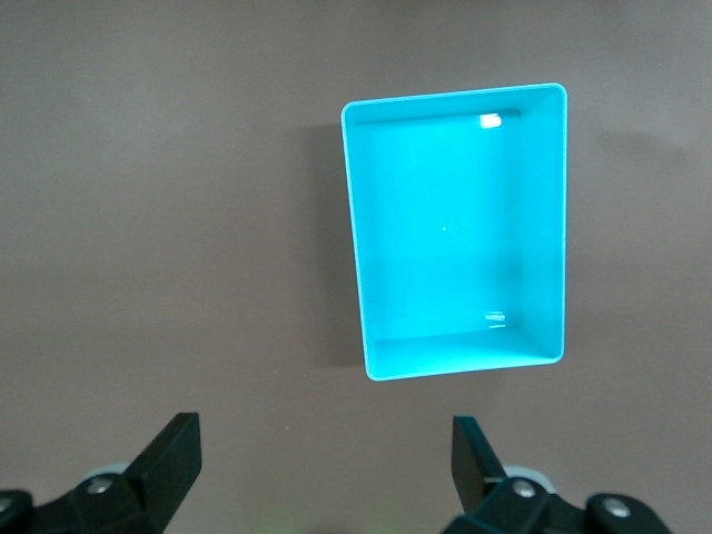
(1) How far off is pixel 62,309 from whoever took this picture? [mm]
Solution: 597 millimetres.
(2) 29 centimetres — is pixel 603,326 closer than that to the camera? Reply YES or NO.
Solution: NO.
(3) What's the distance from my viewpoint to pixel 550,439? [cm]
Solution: 65 centimetres.
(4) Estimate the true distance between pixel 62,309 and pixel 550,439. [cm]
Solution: 74 centimetres.
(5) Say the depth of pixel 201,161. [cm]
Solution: 56 centimetres.
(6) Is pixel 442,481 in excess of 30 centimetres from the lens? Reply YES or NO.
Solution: YES.
